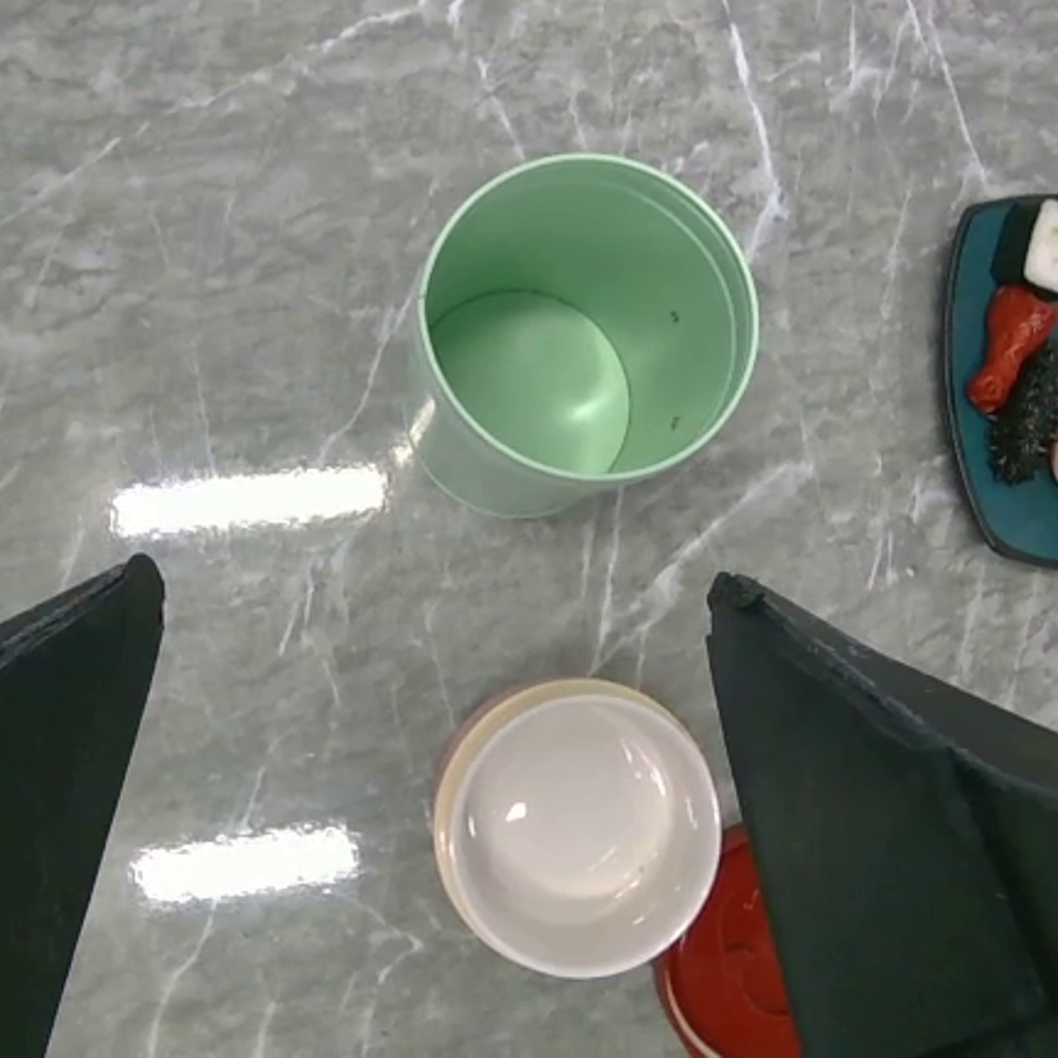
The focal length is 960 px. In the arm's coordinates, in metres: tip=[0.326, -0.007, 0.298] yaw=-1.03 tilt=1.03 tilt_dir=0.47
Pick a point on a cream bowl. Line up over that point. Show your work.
Cream bowl: pixel (575, 801)
Where the gripper would land: (385, 609)
Offset right in the picture ≈ 0.085 m
Offset up in the picture ≈ -0.082 m
Picture right, in the arm's axes = (cos(yaw), sin(yaw)) = (cos(-1.03), sin(-1.03)) = (0.515, -0.857)
Picture up, in the arm's axes = (-sin(yaw), cos(yaw)) = (0.857, 0.515)
Move = offset right × picture right + offset up × picture up = 0.085 × (0.515, -0.857) + (-0.082) × (0.857, 0.515) = (-0.026, -0.115) m
New position = tip + move = (0.326, -0.007) + (-0.026, -0.115) = (0.300, -0.122) m
Distance to move = √((-0.026)² + (-0.115)²) = 0.118 m
Lined up already (within 0.02 m)? 0.118 ≥ 0.02, so no
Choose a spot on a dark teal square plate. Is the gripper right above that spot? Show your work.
Dark teal square plate: pixel (1027, 519)
Where the gripper would land: (385, 609)
Offset right in the picture ≈ 0.299 m
Offset up in the picture ≈ 0.046 m
Picture right, in the arm's axes = (cos(yaw), sin(yaw)) = (cos(-1.03), sin(-1.03)) = (0.515, -0.857)
Picture up, in the arm's axes = (-sin(yaw), cos(yaw)) = (0.857, 0.515)
Move = offset right × picture right + offset up × picture up = 0.299 × (0.515, -0.857) + 0.046 × (0.857, 0.515) = (0.193, -0.233) m
New position = tip + move = (0.326, -0.007) + (0.193, -0.233) = (0.519, -0.240) m
Distance to move = √(0.193² + (-0.233)²) = 0.303 m
Lined up (within 0.02 m)? 0.303 ≥ 0.02, so no
